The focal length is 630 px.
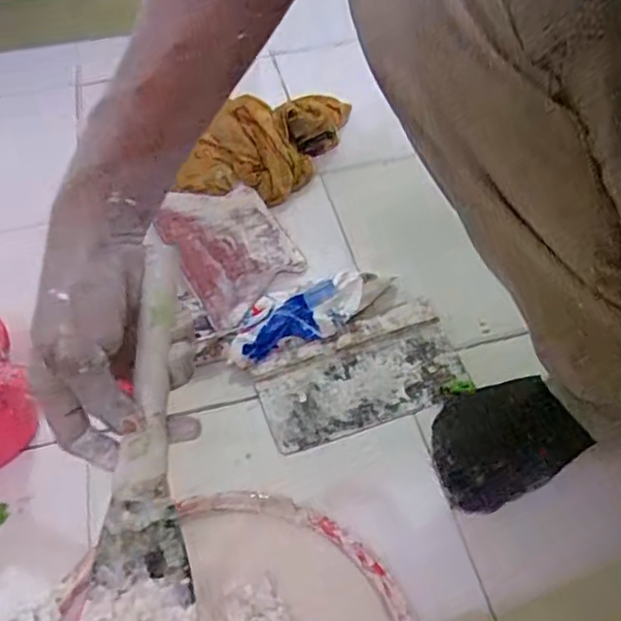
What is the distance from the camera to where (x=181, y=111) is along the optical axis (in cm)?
36.0

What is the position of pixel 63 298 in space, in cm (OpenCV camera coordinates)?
(-13.0, -0.6, 32.9)

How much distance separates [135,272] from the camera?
0.366 m

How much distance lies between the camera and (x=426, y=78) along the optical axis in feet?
1.189

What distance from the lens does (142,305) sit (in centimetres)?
37.6

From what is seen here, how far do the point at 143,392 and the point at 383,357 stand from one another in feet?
0.950

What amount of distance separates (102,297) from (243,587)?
261 mm

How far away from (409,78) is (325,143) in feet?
1.480

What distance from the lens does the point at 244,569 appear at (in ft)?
1.586

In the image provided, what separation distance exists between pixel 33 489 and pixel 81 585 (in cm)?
10.9

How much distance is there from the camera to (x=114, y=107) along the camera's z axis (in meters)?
0.342

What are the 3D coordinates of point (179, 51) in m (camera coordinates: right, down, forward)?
(-0.073, -0.144, 0.349)

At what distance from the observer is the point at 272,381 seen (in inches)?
23.49

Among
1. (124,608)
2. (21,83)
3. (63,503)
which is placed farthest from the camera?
(21,83)

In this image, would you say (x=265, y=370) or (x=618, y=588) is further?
(x=265, y=370)

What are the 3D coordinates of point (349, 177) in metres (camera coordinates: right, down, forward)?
(0.055, -0.187, 0.884)

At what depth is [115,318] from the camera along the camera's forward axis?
1.104ft

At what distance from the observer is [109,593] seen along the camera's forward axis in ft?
1.281

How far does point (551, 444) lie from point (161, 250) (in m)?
0.354

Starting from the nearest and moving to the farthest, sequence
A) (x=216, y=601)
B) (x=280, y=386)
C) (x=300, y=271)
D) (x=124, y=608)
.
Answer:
(x=124, y=608), (x=216, y=601), (x=280, y=386), (x=300, y=271)

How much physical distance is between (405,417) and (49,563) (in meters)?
0.324

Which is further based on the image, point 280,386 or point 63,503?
point 280,386

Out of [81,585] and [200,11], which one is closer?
[200,11]
